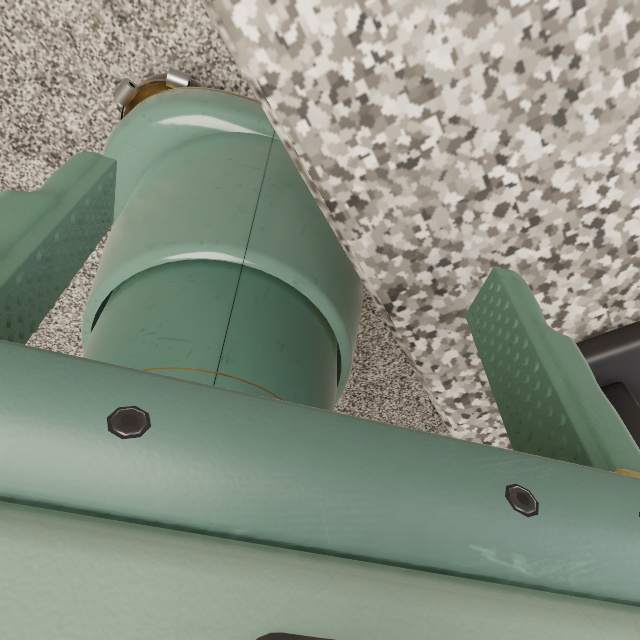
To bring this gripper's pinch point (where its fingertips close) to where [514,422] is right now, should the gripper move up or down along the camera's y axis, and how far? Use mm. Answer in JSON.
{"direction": "down", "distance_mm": 47}

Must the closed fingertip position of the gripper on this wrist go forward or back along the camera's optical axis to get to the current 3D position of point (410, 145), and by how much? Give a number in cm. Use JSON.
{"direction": "forward", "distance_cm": 3.9}

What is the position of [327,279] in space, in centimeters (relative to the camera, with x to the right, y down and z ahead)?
(0.8, -4.4, 55.7)

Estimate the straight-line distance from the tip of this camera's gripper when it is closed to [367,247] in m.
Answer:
0.07

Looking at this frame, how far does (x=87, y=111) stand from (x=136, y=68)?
0.419ft

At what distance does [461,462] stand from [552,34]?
0.529 feet

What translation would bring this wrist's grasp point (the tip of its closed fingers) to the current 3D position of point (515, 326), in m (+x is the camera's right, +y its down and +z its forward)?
(0.055, 0.024, -0.017)

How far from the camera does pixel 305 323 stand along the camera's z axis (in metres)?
0.51

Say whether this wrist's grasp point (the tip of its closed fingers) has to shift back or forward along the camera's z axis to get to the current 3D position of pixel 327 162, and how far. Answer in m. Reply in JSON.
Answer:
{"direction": "forward", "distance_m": 0.043}

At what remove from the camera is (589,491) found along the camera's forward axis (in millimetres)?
72

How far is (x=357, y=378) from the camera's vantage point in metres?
1.34

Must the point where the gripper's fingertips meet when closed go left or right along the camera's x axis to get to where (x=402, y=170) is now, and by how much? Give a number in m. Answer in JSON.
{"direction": "right", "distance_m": 0.035}

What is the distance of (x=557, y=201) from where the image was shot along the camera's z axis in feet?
0.67

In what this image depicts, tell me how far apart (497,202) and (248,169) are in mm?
453

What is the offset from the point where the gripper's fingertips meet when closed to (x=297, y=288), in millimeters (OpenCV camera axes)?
(-20, -10, 373)

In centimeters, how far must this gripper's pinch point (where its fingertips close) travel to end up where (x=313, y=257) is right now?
40.7

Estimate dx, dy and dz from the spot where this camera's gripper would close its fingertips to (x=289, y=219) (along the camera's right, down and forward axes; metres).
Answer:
(-0.030, -0.090, 0.416)

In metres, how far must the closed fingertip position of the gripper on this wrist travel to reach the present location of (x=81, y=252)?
0.06

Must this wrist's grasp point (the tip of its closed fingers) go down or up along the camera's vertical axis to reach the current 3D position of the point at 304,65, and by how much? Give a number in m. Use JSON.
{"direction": "up", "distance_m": 0.065}

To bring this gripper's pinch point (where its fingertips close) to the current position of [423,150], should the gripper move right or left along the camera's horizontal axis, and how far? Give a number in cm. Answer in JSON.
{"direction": "right", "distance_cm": 4.2}
